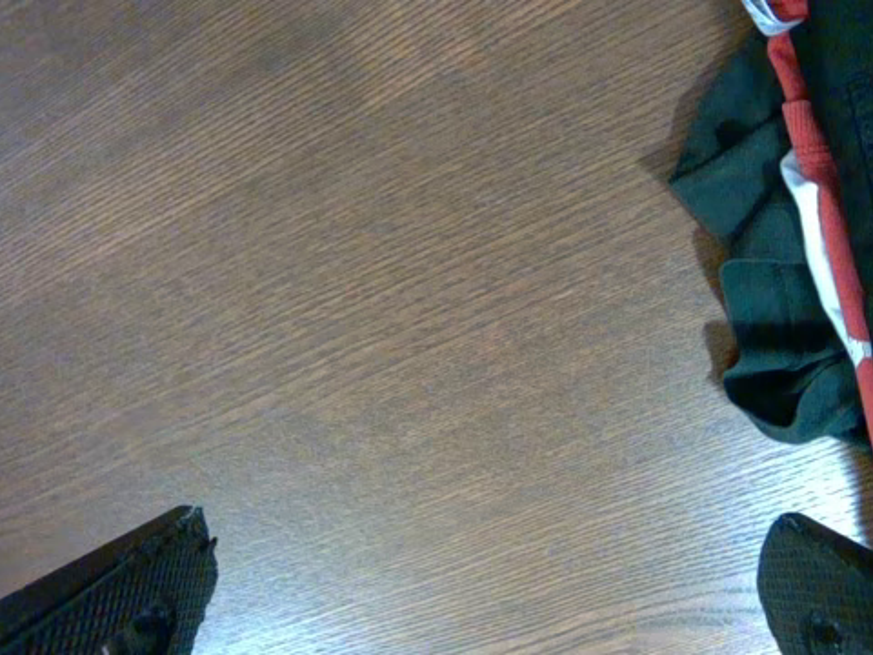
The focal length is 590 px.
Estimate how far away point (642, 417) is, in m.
0.261
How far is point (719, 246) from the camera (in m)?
0.247
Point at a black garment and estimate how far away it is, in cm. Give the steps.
Pixel: (788, 381)
Edge pixels: (713, 86), (804, 439)
Size in the image = √((804 - 713)² + (439 - 86)²) = 365 px
True size ≈ 14.5 cm
Distance from the camera = focal length · true size / size in the image = 590 · 14.5 / 365 = 23.4 cm
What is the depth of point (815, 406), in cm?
23.6
